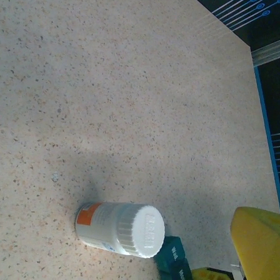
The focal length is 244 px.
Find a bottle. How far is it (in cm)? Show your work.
Pixel: (119, 228)
Endpoints: (116, 252), (123, 202)
Size in pixels = √((123 − 116)² + (252 − 202)²) = 50 px
Physical size ≈ 4.2 cm
Distance from the camera = focal length × physical size / size in pixels = 244 × 4.2 / 50 = 20.5 cm
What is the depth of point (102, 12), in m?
0.34
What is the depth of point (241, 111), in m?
0.60
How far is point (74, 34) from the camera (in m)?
0.30
